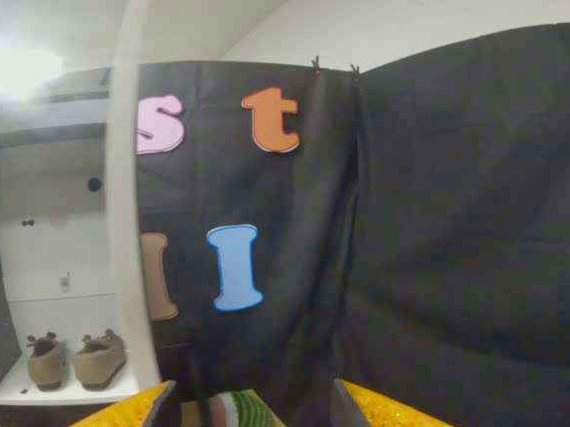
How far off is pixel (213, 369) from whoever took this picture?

around 36 inches

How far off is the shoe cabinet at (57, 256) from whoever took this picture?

around 25 inches

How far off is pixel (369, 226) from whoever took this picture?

around 40 inches

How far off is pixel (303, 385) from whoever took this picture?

around 42 inches

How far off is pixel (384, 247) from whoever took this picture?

around 38 inches

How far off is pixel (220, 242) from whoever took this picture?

around 37 inches

